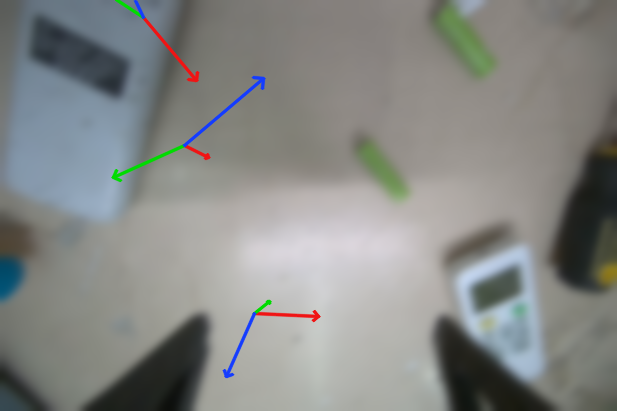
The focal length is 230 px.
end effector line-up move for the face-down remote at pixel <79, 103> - left: 10.9 cm; up: 7.6 cm
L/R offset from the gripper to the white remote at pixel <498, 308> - right: 13.7 cm
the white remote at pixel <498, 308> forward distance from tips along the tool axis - 5.8 cm
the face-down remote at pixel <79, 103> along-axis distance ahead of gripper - 5.4 cm
